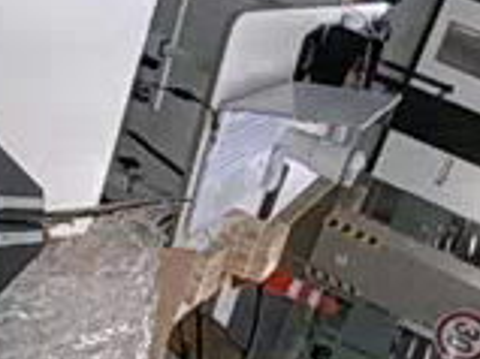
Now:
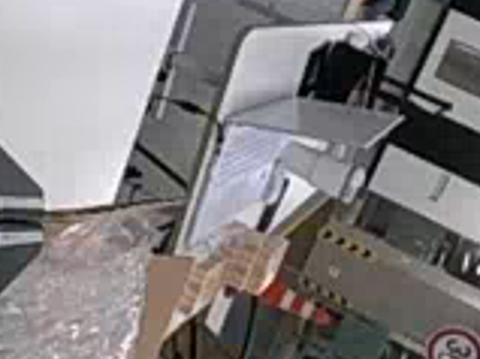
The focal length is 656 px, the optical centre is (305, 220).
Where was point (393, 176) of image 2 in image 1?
[397, 162]
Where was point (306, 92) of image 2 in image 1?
[301, 75]
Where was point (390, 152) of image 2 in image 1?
[393, 138]
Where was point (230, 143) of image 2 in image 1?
[226, 130]
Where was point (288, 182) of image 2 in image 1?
[287, 168]
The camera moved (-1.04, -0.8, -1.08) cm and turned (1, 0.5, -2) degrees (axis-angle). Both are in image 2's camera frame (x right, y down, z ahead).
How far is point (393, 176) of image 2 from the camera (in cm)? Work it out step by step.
Same point in image 1: (397, 162)
Lens distortion: small
Corrected for the turn = (397, 162) rotated by (-1, -0.5, 2) degrees = (393, 177)
Shift in y = 177 - 176 = 1 px, too small to triangulate
Estimated depth ≈ 1122.3 cm
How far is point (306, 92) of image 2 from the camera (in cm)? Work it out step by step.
Same point in image 1: (301, 75)
Lens distortion: small
Corrected for the turn = (301, 75) rotated by (-1, -0.5, 2) degrees = (300, 87)
Shift in x = 300 - 306 = -6 px, too small to triangulate
Estimated depth ≈ 144.7 cm
